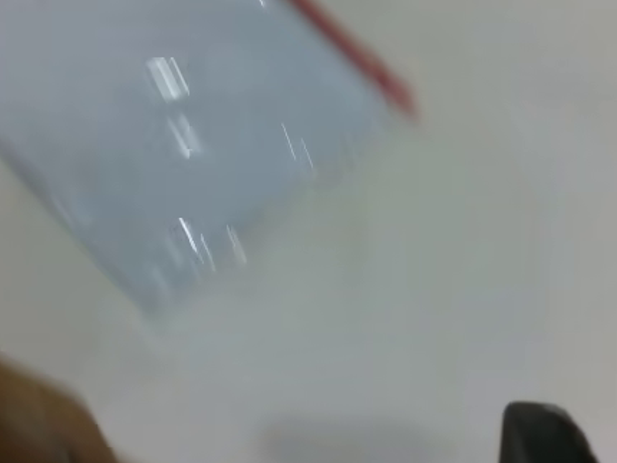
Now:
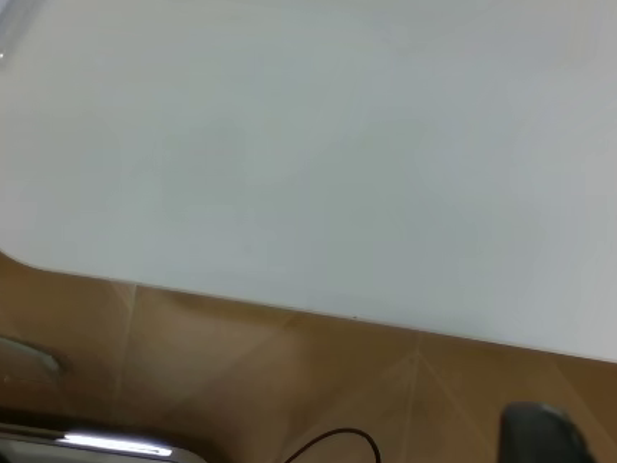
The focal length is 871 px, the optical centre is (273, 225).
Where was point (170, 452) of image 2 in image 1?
out of view
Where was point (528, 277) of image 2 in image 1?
out of view
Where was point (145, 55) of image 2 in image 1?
[257, 344]
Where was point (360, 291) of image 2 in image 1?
out of view
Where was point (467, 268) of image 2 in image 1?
out of view
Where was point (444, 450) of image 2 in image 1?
out of view
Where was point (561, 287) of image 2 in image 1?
out of view
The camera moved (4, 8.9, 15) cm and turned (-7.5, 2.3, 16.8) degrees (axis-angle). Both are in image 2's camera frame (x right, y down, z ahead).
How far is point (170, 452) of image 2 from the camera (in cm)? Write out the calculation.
Match in image 1: out of view, so can't triangulate
Depth ≈ 100.9 cm
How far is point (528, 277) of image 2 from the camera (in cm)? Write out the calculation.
Match in image 1: out of view, so can't triangulate
Depth ≈ 41.9 cm
